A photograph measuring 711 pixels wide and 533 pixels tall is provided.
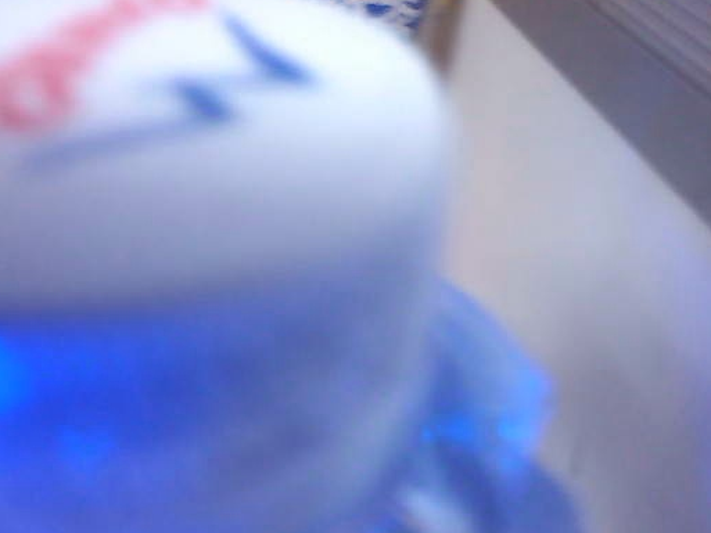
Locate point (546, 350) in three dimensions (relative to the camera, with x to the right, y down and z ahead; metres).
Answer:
(0.054, 0.024, 0.176)

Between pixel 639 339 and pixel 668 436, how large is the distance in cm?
2.1

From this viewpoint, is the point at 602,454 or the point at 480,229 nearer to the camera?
the point at 602,454

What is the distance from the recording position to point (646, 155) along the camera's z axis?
0.428ft

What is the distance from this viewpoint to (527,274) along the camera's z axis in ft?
0.606

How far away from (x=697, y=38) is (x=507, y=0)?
0.079m

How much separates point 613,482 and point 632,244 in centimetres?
5.8

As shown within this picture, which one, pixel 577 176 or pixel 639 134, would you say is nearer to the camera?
pixel 639 134

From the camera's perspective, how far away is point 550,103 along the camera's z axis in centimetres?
16.5

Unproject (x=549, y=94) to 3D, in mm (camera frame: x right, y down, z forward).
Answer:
(50, -45, 166)

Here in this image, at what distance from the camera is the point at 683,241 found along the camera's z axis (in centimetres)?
12.1

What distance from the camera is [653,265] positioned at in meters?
0.130

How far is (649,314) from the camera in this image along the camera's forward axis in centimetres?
13.2

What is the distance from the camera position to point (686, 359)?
0.122 metres

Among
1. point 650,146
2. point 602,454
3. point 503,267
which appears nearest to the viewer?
point 650,146

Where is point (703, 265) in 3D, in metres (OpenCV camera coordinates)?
(0.064, 0.000, 0.116)

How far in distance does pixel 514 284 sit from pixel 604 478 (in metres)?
0.063

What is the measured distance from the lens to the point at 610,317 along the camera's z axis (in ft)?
0.478

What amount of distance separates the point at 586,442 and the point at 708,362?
5.2 cm

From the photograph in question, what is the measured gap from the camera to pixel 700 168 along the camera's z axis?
116 mm

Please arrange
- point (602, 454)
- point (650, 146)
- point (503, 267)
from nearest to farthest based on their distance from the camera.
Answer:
point (650, 146) < point (602, 454) < point (503, 267)

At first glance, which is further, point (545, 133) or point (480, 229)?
point (480, 229)
